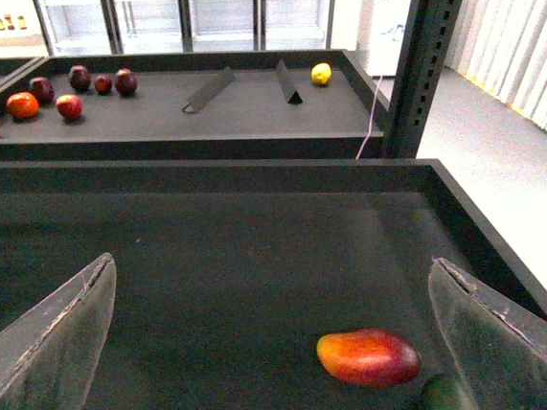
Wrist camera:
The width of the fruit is 0.067 metres.
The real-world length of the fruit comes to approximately 0.122 metres.
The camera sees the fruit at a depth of 0.462 metres.
